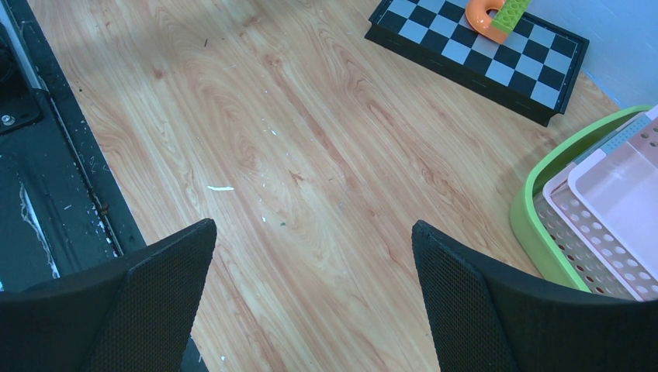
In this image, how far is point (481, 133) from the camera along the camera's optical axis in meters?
0.49

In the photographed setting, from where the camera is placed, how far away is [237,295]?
39.3 centimetres

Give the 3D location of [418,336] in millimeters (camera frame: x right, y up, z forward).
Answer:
(109, -179, 390)

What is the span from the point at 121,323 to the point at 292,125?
1.354 feet

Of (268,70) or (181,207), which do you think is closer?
(181,207)

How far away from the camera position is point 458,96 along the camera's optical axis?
20.21 inches

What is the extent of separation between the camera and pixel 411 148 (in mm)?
476

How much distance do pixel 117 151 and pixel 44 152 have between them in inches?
3.63

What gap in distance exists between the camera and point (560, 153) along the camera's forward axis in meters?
0.40

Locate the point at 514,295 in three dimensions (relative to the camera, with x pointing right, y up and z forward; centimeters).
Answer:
(3.9, -2.3, 6.9)

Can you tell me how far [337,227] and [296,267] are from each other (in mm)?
72

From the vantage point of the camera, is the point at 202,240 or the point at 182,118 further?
the point at 182,118

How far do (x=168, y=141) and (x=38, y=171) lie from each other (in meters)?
0.16

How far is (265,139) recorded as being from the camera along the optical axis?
1.530 feet

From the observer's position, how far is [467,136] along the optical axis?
0.49 meters

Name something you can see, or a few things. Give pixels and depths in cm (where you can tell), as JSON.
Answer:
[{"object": "green tray", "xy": [536, 194], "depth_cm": 38.6}, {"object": "pink basket", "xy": [606, 209]}, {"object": "worktop", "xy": [256, 117], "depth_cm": 47.7}, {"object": "chessboard", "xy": [466, 55], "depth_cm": 49.5}]

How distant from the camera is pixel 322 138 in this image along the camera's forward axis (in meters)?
0.47

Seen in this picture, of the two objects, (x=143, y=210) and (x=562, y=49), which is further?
(x=562, y=49)
